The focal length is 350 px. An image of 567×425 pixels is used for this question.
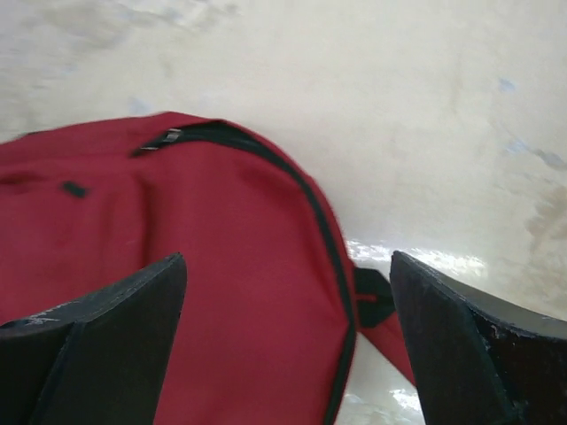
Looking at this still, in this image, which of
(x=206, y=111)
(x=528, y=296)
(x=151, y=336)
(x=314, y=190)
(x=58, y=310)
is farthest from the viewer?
(x=206, y=111)

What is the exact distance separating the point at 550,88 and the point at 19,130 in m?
0.61

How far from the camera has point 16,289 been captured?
0.896 ft

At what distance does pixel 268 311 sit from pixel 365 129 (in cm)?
22.3

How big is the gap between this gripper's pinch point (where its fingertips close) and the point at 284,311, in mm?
126

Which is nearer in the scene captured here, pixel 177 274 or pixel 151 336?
pixel 151 336

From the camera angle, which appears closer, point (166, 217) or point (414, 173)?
point (166, 217)

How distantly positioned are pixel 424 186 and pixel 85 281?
0.33m

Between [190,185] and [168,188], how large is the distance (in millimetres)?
19

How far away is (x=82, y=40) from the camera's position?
441 mm

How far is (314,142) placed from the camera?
0.38m

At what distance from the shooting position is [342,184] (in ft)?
1.21

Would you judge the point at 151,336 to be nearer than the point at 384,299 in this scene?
Yes

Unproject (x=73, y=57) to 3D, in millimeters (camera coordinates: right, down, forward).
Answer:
(-277, -205, 438)

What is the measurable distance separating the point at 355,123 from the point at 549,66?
21.3 centimetres

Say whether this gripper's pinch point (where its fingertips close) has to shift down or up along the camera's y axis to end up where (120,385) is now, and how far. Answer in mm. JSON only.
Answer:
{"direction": "down", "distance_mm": 26}

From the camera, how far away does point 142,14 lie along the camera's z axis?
0.44m

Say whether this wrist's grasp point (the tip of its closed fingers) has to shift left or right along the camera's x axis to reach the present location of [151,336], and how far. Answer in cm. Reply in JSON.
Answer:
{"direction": "left", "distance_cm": 4.3}

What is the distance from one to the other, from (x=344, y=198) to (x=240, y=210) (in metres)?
0.13

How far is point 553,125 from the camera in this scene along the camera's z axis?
355 mm

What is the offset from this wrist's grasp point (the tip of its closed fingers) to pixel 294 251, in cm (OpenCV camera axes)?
(0.4, 0.8, 12.2)

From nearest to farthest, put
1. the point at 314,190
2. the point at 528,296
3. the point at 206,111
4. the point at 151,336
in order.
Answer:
1. the point at 151,336
2. the point at 314,190
3. the point at 528,296
4. the point at 206,111

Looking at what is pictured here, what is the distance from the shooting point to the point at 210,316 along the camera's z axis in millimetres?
269

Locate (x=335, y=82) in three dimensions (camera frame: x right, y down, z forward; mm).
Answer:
(50, -152, 391)

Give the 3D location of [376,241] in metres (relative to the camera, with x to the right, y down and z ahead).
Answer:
(0.087, 0.024, 0.356)

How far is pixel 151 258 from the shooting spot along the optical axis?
11.19 inches

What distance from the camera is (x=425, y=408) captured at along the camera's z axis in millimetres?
110
